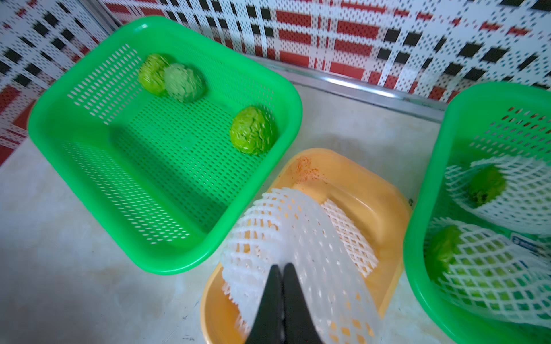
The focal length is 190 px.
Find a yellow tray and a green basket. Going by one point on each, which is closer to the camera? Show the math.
Yellow tray: at (358, 175), depth ≈ 24.7 cm
Green basket: at (160, 268), depth ≈ 19.6 cm
Depths: 19.6 < 24.7
Answer: green basket
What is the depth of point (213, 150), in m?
0.34
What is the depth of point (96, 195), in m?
0.24
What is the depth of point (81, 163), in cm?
27.9
